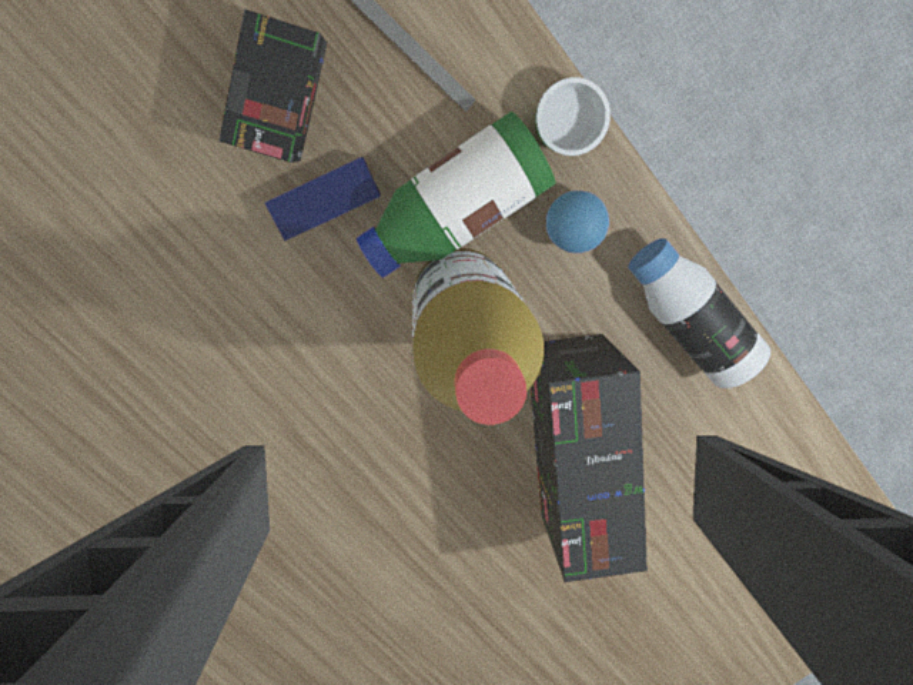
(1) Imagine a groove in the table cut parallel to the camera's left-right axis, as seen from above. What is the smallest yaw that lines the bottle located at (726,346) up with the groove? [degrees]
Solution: 47
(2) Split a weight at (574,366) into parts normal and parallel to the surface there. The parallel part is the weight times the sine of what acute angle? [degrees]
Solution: 90
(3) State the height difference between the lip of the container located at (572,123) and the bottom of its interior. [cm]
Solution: 1.7
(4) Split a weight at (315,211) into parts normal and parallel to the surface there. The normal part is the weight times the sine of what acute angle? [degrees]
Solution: 90
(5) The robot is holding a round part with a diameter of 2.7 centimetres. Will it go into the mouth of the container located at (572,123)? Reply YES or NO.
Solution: YES.
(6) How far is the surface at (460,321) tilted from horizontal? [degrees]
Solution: 62
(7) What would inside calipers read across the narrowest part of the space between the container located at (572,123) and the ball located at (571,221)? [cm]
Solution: 2.2
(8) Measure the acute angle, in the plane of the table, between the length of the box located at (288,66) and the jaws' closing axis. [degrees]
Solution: 73
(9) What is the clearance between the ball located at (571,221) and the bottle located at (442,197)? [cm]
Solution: 1.0
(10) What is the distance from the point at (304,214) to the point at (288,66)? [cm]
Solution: 8.7
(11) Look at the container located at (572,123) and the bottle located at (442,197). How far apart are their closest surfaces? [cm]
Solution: 0.8
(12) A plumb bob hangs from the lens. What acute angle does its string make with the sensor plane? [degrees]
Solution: 73
